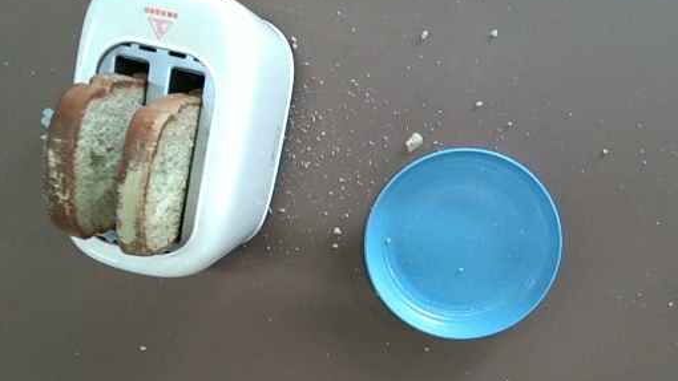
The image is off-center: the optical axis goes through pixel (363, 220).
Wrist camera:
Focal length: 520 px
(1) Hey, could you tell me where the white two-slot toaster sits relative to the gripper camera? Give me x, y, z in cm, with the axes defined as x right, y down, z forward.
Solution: -13.8, -13.4, 35.7
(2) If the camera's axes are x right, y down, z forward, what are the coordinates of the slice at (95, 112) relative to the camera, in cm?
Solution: -16.7, -6.8, 31.8
